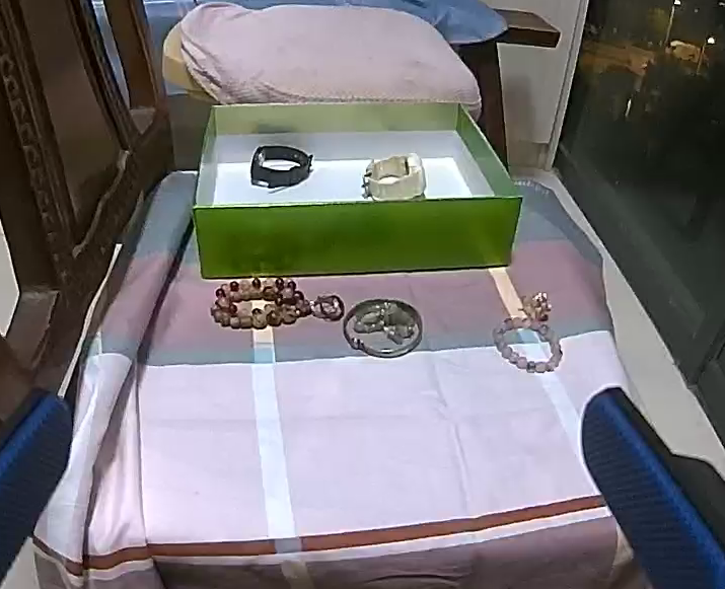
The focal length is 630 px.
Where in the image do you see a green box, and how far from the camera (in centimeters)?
(355, 235), 51.2 centimeters

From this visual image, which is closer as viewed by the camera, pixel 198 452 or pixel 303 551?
pixel 303 551

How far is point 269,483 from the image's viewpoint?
374mm

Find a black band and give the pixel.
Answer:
(281,167)

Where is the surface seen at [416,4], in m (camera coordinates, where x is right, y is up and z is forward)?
(0.114, 0.578, 1.153)

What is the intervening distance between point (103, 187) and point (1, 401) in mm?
213

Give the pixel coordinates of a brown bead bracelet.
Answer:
(259, 301)

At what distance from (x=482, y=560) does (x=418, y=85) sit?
0.54 metres

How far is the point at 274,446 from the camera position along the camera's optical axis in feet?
1.30

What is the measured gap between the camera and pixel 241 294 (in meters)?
0.50

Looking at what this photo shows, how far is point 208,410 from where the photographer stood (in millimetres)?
413

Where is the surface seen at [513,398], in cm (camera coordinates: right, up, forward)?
(10.9, -7.7, 44.0)

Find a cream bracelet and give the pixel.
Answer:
(397, 177)

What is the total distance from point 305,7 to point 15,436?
0.95 m

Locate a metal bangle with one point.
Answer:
(382, 326)

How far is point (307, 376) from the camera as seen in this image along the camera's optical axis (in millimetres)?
446

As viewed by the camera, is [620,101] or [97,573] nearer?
[97,573]

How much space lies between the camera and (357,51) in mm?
762

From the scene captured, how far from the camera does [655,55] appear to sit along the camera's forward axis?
1.15 metres

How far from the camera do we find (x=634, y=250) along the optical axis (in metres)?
1.27

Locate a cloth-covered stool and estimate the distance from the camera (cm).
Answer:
[355,453], 39.7 cm

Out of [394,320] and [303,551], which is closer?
[303,551]

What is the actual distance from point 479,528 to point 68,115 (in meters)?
0.38
